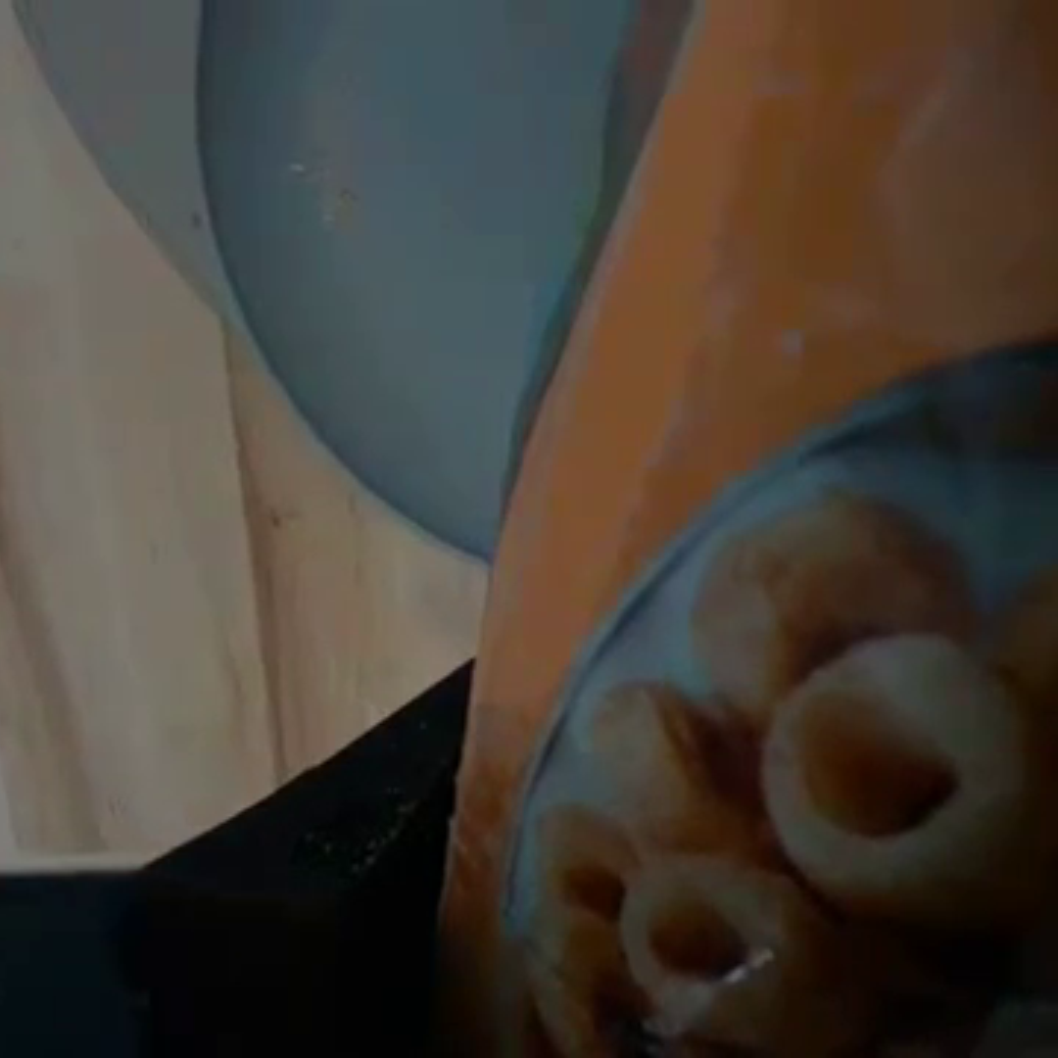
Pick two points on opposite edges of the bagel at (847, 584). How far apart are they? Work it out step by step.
Physical size: about 1.5 cm
Endpoints: (698, 651), (940, 544)
Apparent size = sqrt((940 - 698)^2 + (651 - 544)^2) = 265 px
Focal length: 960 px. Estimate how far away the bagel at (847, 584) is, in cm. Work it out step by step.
Depth = focal length * physical size / apparent size = 960 * 1.5 / 265 = 5.4 cm
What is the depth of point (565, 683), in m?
0.063
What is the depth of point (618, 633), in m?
0.061
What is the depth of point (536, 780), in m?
0.064
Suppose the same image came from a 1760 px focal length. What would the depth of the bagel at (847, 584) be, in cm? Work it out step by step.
Depth = focal length * physical size / apparent size = 1760 * 1.5 / 265 = 10.0 cm
